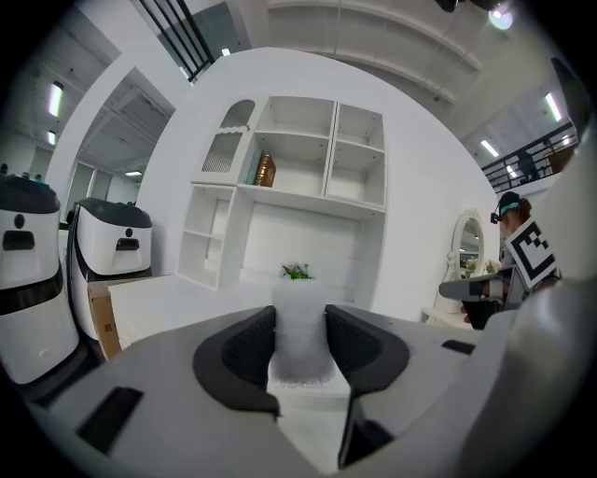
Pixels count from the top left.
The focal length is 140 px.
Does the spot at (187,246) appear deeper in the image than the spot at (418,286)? no
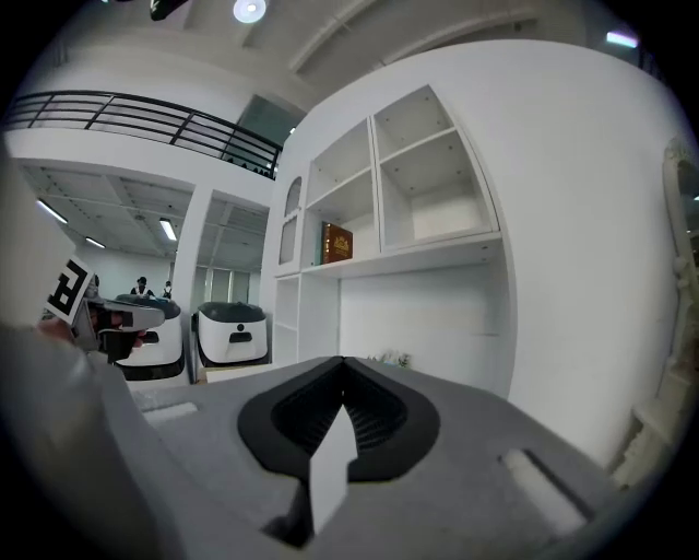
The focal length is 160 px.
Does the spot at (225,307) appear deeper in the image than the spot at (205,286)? no
